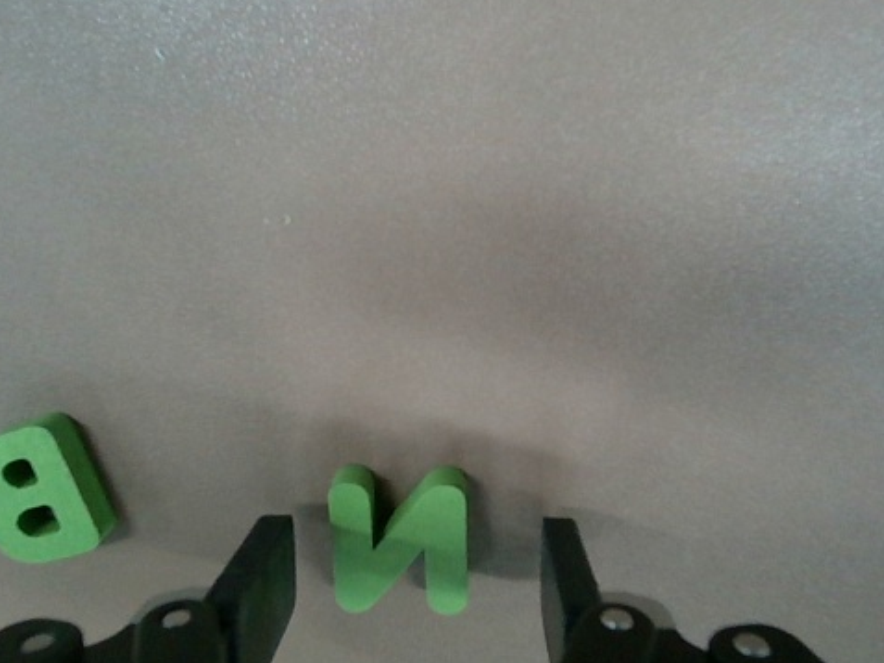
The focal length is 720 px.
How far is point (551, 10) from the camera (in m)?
0.135
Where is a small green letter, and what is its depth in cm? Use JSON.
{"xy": [49, 513], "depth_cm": 16.5}
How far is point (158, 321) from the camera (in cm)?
15.4
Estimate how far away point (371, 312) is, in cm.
15.1
